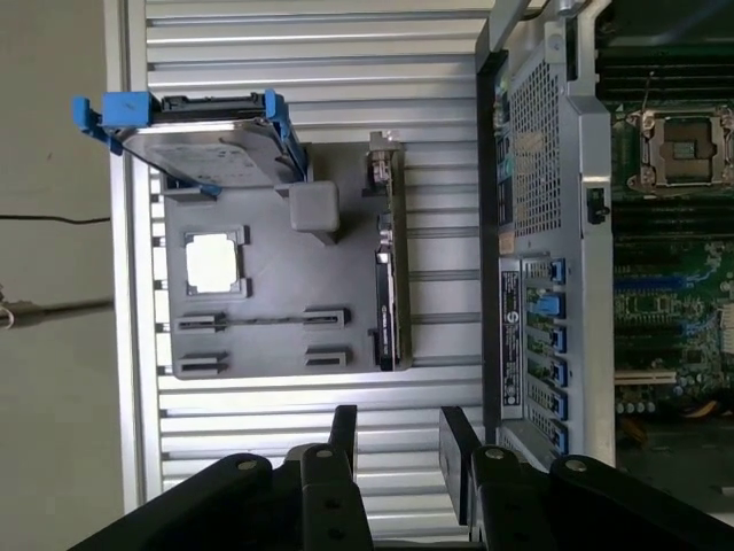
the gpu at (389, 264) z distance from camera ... 33.5cm
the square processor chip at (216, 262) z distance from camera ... 39.3cm
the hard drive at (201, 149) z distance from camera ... 29.5cm
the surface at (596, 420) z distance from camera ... 24.6cm
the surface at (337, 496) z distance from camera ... 8.8cm
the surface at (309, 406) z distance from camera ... 41.7cm
